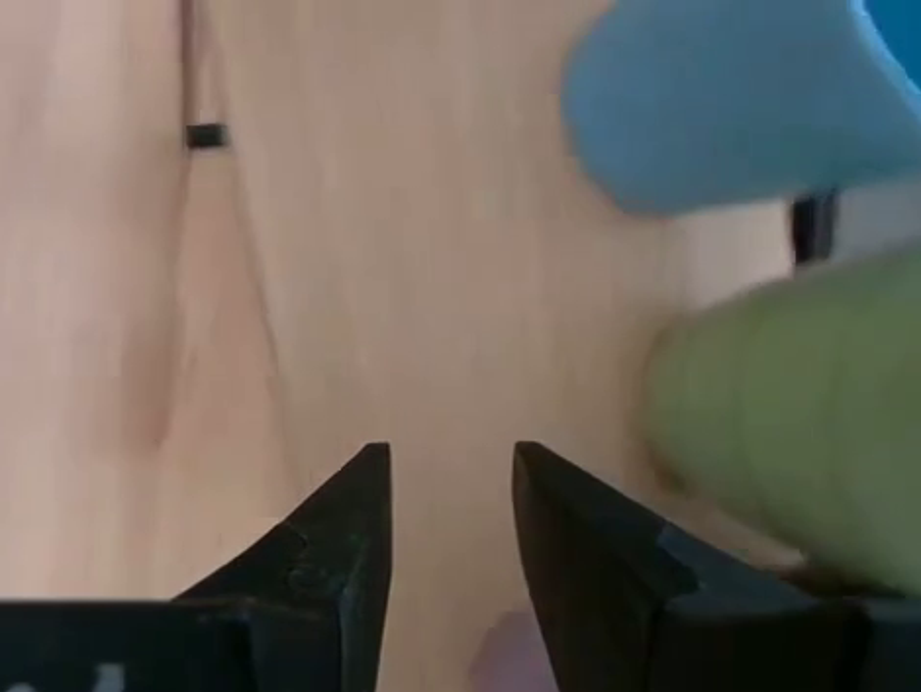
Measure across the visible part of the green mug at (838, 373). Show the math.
True size ≈ 7.5 cm
Endpoints: (838, 265), (838, 569)
Apparent size = 569 − 265 = 304 px
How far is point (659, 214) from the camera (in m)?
0.21
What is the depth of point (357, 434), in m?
0.19
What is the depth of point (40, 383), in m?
0.29
